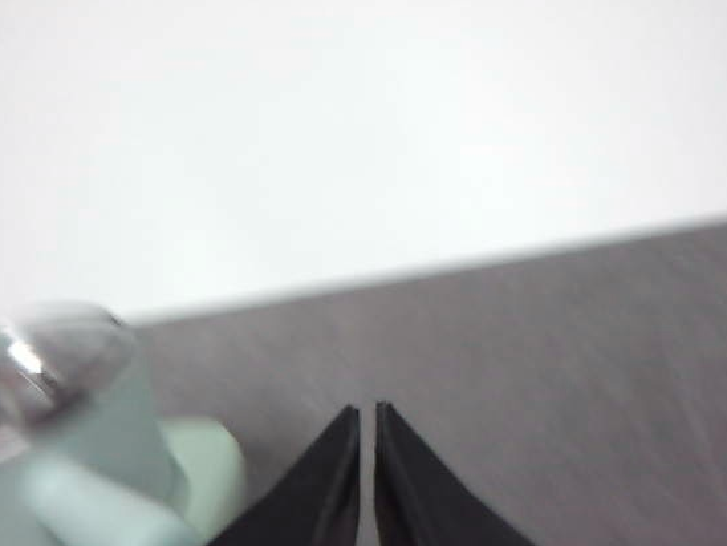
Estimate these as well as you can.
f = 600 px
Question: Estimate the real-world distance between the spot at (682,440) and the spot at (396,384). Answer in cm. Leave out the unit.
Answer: 21.3

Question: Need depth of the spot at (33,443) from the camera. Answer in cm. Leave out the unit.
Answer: 24.6

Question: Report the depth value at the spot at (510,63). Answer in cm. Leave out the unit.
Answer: 65.8

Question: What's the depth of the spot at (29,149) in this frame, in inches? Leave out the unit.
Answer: 29.4

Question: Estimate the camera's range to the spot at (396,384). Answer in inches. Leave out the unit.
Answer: 19.5

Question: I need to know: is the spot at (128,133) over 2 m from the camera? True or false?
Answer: False.

